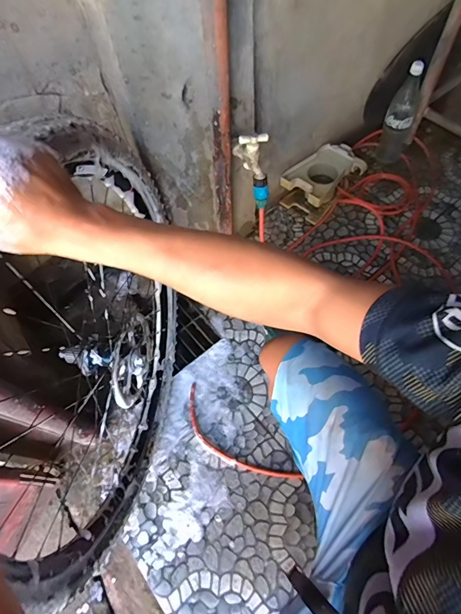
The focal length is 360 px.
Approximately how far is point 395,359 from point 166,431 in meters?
0.750

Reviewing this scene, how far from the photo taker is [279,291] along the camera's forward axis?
1.143 ft

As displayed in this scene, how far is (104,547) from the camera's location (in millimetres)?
629

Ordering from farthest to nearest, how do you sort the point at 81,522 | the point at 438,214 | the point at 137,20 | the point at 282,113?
the point at 438,214
the point at 282,113
the point at 81,522
the point at 137,20

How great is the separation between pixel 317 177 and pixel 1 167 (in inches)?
44.36

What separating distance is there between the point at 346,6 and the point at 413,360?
101.0 centimetres

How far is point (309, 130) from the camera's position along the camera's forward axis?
112.3cm

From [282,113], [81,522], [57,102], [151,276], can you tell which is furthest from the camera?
[282,113]

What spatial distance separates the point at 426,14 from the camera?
3.169 ft

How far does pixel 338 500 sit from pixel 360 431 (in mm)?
107

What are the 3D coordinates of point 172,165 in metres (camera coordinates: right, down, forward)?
(-0.125, -0.305, 0.786)

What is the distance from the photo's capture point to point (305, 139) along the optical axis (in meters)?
1.140

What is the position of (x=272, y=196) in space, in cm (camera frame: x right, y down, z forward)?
(13.8, -36.3, 119.8)

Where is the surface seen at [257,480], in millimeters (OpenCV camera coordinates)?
(62, 398, 837)

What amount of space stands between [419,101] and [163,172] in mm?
875

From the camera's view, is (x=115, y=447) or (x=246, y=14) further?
(x=115, y=447)

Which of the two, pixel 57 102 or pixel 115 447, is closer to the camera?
pixel 57 102

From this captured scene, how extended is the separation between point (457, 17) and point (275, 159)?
1.990ft

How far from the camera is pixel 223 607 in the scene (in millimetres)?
726

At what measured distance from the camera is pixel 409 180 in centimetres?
124.5

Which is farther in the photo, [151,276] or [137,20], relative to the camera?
[137,20]

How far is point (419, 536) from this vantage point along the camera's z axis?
236 millimetres

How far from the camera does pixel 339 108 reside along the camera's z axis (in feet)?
3.758
